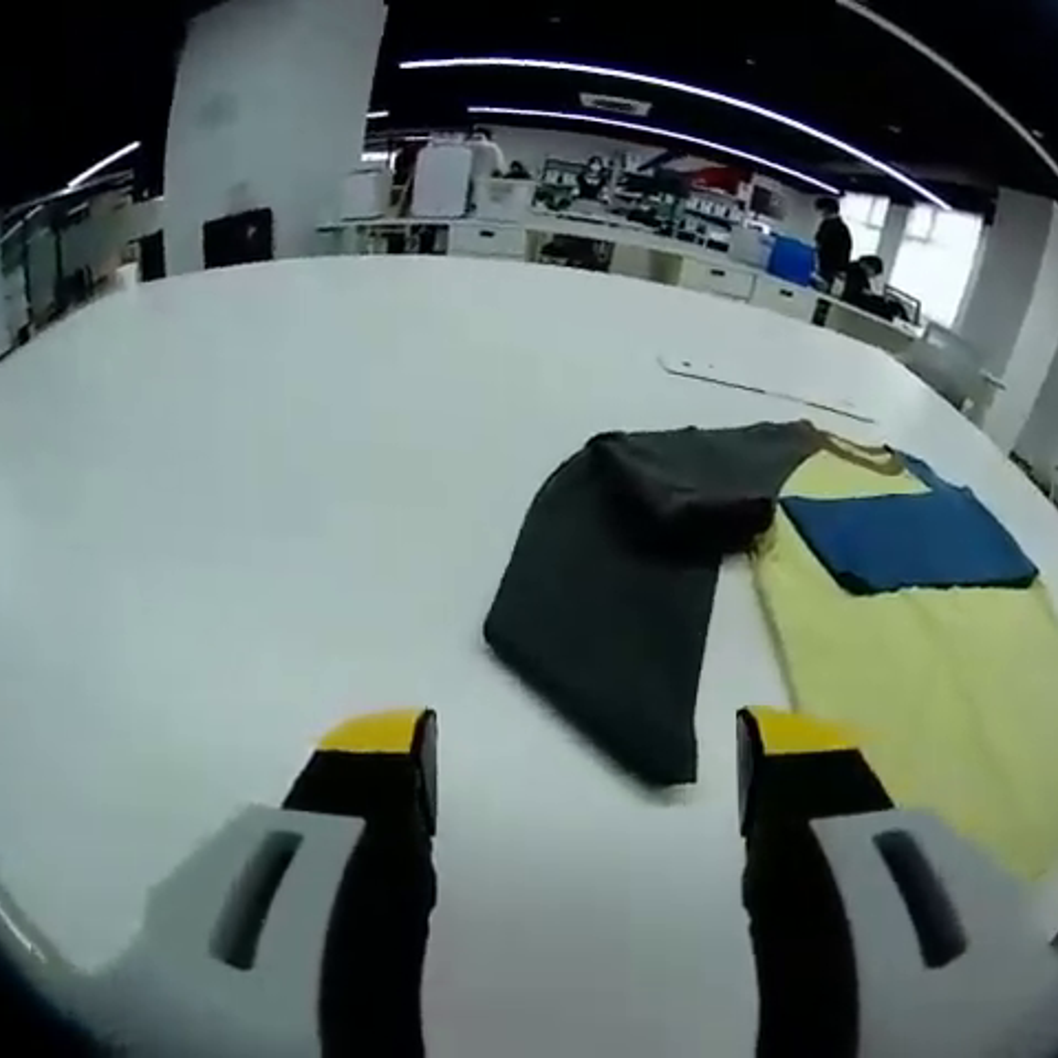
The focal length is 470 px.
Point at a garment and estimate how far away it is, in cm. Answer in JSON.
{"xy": [600, 611], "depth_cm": 20.6}
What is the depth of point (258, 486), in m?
0.243
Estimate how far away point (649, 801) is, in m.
0.144
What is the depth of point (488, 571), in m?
0.222
